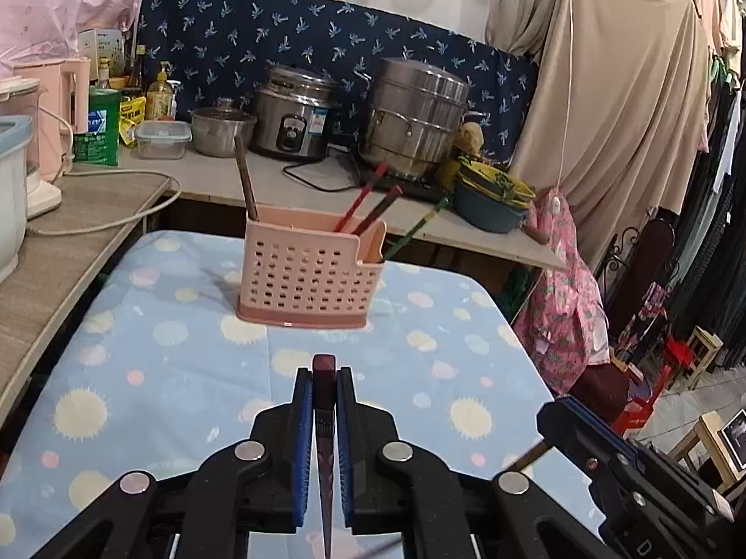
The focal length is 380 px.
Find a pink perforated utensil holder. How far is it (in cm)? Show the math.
Position in the image: (304, 277)
Endpoints: (244, 263), (379, 278)
Size in the image = sqrt((379 - 244)^2 + (278 - 263)^2) = 136 px
Real size ≈ 18.1 cm
Distance from the camera = focal length * real size / size in the image = 380 * 18.1 / 136 = 50.6 cm
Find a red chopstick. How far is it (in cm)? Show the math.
Position in the image: (395, 191)
Endpoints: (354, 233), (400, 187)
Size in the image = sqrt((400 - 354)^2 + (233 - 187)^2) = 65 px
Real size ≈ 8.0 cm
Distance from the camera = focal length * real size / size in the image = 380 * 8.0 / 65 = 46.8 cm
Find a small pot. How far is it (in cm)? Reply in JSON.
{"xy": [216, 125], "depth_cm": 90.0}
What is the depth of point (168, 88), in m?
0.986
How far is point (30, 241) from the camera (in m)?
0.423
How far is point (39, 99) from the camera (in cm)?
47.5
